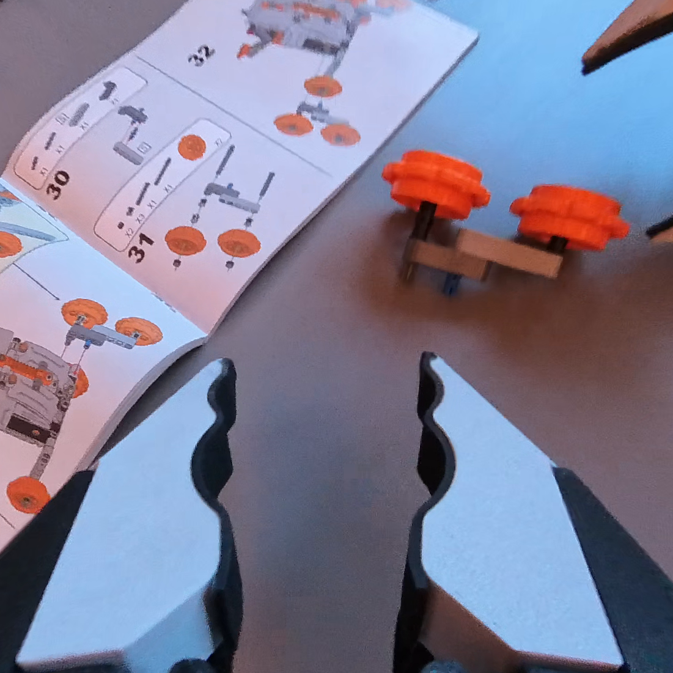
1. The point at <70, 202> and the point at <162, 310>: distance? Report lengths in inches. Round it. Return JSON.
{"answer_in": 3}
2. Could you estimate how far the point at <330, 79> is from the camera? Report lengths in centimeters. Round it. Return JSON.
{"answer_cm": 24}
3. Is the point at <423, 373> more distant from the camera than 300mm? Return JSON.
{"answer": false}
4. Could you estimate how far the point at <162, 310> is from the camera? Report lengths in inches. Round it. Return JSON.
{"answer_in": 8}
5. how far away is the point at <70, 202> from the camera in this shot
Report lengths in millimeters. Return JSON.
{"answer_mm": 214}
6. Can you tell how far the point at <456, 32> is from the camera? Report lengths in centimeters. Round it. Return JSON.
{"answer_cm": 25}
